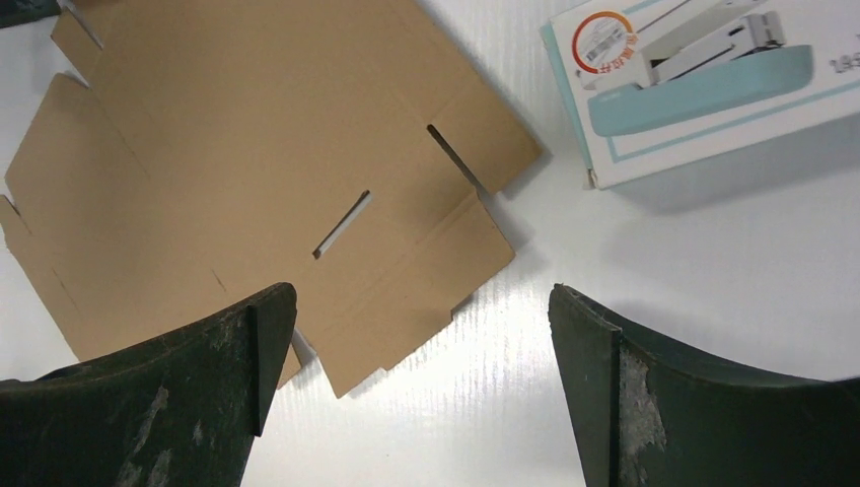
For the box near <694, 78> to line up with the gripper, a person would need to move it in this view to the left.
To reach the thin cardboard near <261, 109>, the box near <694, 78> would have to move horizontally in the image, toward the left.
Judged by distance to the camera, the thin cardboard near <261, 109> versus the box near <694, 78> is farther.
